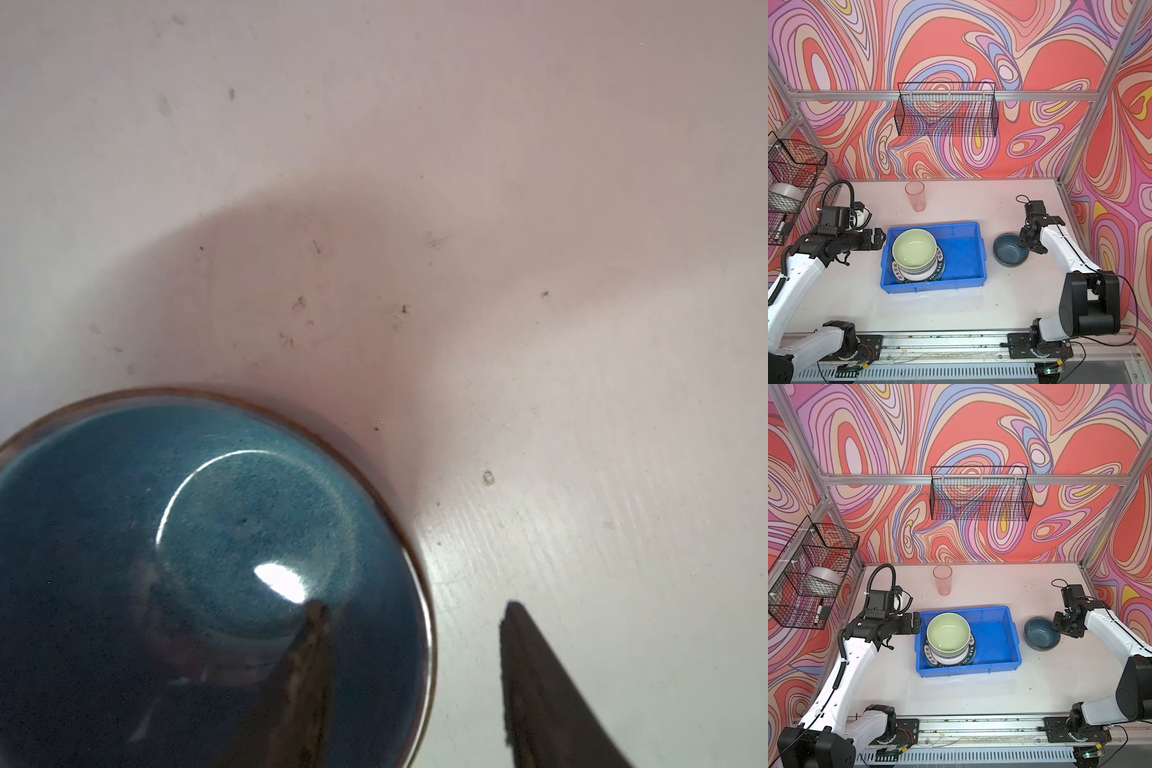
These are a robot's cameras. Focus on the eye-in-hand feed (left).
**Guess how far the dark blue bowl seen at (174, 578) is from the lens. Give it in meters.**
0.178

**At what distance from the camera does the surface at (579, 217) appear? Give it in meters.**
0.155

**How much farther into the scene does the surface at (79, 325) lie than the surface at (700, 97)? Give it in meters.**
0.032

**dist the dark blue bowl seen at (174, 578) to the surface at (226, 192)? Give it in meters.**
0.142

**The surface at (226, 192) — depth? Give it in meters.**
0.166

